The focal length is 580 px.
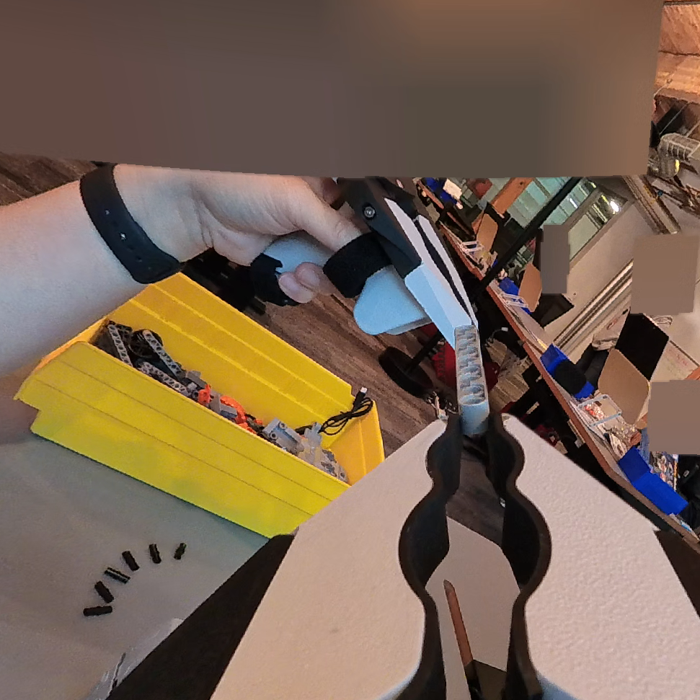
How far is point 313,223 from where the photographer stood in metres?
0.356

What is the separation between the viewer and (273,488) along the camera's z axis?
1.755 ft

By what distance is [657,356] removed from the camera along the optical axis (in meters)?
2.303

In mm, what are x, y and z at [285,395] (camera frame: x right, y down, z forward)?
(-67, 64, 721)

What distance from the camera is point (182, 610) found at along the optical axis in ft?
1.459

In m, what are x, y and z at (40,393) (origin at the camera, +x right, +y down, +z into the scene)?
(-0.218, 0.044, 0.496)

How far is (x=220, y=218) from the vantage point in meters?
0.383

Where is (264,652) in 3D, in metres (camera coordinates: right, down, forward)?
(-0.011, 0.040, 0.073)

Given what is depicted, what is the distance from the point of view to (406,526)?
0.305 feet

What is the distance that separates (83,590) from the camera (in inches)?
16.50

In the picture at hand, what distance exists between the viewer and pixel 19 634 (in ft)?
1.218

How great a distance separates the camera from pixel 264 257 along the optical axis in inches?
15.97
